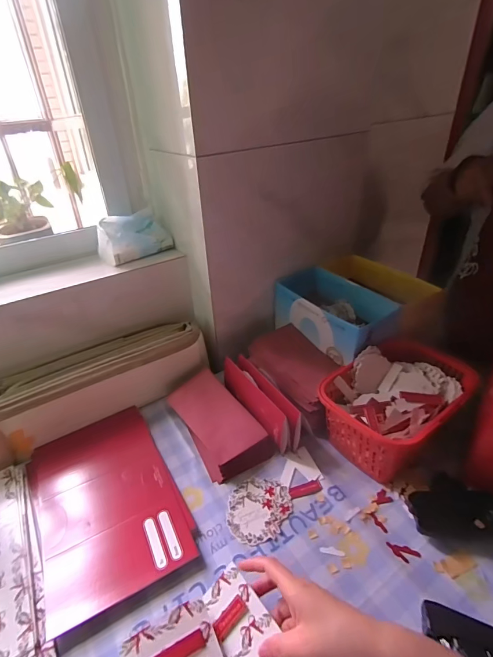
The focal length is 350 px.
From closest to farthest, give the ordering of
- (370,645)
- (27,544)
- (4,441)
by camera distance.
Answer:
(370,645), (27,544), (4,441)

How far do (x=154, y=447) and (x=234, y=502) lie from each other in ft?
0.52

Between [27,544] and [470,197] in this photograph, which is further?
[470,197]

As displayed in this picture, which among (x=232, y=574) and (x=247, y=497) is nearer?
(x=232, y=574)

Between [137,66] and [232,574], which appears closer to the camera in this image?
[232,574]

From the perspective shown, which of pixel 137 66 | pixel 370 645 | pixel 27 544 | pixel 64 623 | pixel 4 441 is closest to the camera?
pixel 370 645

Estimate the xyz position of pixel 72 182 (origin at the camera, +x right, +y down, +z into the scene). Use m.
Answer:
(-0.415, -0.348, 0.809)

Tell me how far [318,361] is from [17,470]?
518 millimetres

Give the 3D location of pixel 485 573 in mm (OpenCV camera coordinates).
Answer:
(272, 279, 425)

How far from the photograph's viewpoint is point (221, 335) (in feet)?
2.29

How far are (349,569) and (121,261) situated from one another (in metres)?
0.59

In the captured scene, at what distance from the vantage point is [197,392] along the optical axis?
2.019 ft

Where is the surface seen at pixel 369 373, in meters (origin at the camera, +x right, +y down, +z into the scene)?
(0.192, 0.070, 0.567)

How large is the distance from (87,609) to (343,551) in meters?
0.30

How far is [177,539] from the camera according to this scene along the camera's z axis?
1.476 feet

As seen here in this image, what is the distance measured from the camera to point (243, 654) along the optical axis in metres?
0.35

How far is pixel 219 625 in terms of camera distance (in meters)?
0.37

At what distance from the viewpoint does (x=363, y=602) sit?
1.333 feet

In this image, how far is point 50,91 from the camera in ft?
3.77

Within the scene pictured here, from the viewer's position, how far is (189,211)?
1.984 feet

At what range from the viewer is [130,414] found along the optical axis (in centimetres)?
63.6

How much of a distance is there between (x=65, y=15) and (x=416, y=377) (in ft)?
2.61

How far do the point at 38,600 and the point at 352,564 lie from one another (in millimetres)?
365
